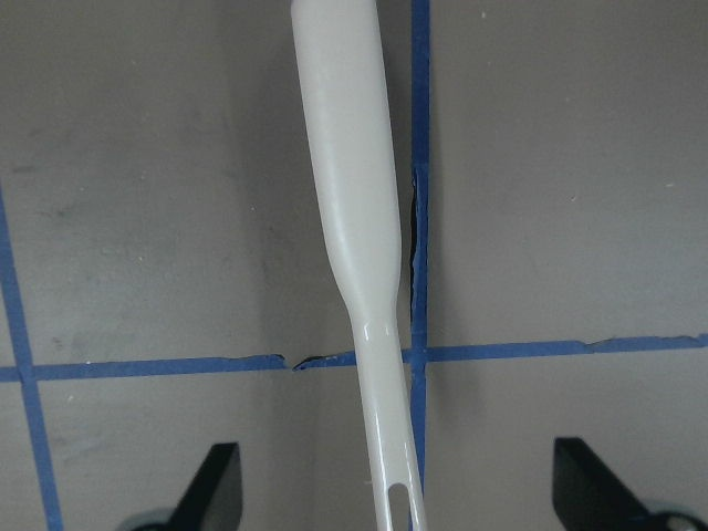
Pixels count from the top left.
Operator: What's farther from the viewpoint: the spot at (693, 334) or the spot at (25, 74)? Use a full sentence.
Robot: When the spot at (693, 334) and the spot at (25, 74) are compared by camera distance, the farther is the spot at (693, 334).
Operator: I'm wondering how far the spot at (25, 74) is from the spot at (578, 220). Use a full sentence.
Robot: The Euclidean distance from the spot at (578, 220) to the spot at (25, 74) measures 31.7 centimetres.
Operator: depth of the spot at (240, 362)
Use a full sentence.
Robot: The distance between the lens and the spot at (240, 362) is 31.4 centimetres.
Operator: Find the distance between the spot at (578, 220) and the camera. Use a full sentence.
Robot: The spot at (578, 220) appears at a camera distance of 30.8 centimetres.
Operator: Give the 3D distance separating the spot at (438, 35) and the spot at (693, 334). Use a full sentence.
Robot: The spot at (438, 35) and the spot at (693, 334) are 24.8 centimetres apart.
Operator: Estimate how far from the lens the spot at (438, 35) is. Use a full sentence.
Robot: From where the picture was taken, the spot at (438, 35) is about 27.6 centimetres away.
